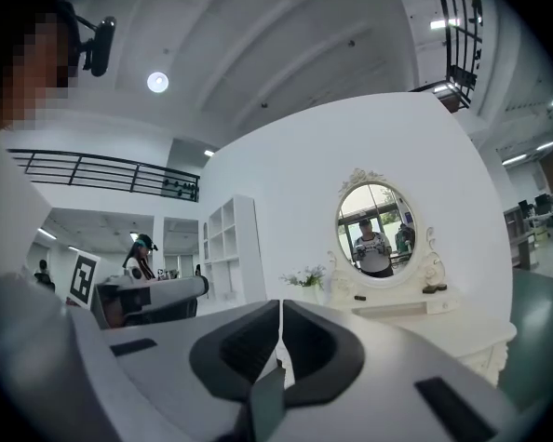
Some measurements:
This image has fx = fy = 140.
How far is the point at (239, 201) from me, looking through this camera (meters)? Round it. Answer in a sentence. -> The depth of the point at (239, 201) is 1.51 metres.
how far away is the point at (388, 239) from the camera in this shot
Use meters. Round it. Answer in a sentence. -> The camera is separated from the point at (388, 239) by 0.60 metres.
The point at (223, 158) vs the point at (272, 273), which is nearer the lens? Answer in a sentence. -> Comparing the point at (223, 158) and the point at (272, 273), the smaller distance from the camera belongs to the point at (272, 273).
Please report how much more distance separates the camera from the point at (302, 157) than from the point at (402, 278). Use meters. Round it. Answer in a sentence. -> Along the viewing axis, the point at (302, 157) lies beyond the point at (402, 278) by 0.59 metres.
how far away is the point at (203, 152) from the camera in this shot
Use meters. Round it. Answer in a sentence. -> The camera sees the point at (203, 152) at a depth of 4.47 metres.
How far from the point at (402, 278) is the point at (203, 152) (meters)? Round it. Answer in a sentence. -> Measured point to point, the point at (203, 152) and the point at (402, 278) are 5.82 metres apart.
